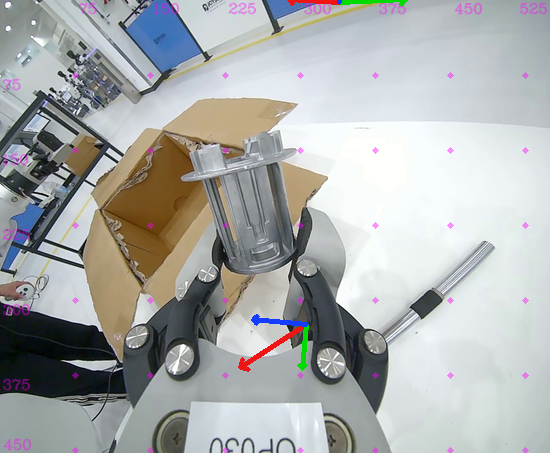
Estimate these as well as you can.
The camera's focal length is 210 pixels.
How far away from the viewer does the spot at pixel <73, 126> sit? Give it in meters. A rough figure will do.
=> Approximately 1.2 meters
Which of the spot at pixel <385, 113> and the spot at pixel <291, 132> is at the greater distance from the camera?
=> The spot at pixel <385, 113>
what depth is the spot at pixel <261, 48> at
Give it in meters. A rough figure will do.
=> Approximately 2.4 meters
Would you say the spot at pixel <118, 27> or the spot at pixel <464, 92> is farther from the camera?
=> The spot at pixel <118, 27>
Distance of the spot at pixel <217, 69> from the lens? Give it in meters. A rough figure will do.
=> Approximately 2.8 meters
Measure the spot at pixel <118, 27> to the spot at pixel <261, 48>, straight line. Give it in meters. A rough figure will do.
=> Approximately 3.0 meters
